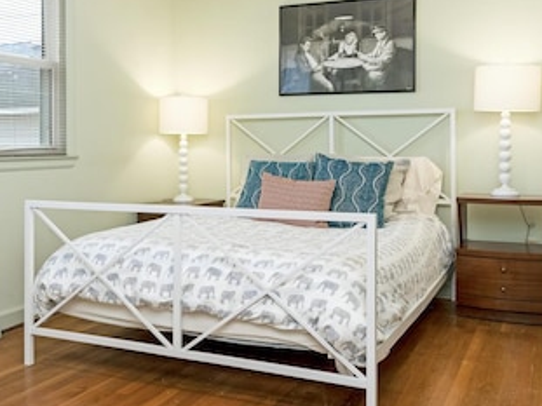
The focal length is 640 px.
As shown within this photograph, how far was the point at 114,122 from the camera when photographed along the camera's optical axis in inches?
169

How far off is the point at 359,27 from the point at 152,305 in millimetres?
2599

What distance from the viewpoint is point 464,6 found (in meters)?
4.15

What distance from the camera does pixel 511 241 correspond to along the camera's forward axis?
4139mm

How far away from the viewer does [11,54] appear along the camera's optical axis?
3.49 meters

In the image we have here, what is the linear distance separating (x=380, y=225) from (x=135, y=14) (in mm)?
2326

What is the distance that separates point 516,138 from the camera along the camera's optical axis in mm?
4105

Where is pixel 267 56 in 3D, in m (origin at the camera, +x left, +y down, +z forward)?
(0.03, -1.09, 4.68)

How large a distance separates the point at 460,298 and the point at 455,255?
0.26 metres

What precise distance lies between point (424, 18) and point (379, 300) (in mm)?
2436

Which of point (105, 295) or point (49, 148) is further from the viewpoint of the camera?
point (49, 148)

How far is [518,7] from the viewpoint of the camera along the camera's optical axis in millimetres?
4047

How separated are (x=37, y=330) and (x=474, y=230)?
2.73m

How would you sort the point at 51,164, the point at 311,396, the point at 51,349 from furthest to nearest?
the point at 51,164, the point at 51,349, the point at 311,396

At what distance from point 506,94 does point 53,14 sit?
8.92ft

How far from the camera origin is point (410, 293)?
2.95 meters

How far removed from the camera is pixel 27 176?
3590 millimetres

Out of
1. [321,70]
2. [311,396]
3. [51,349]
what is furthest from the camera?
[321,70]

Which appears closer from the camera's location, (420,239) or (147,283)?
(147,283)

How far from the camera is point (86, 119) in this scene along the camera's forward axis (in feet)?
13.3

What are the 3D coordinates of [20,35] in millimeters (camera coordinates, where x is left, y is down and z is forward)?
(1454, -969, 3545)

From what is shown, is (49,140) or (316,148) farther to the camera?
(316,148)

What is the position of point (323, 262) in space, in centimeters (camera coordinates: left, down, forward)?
(-20, 22, 250)
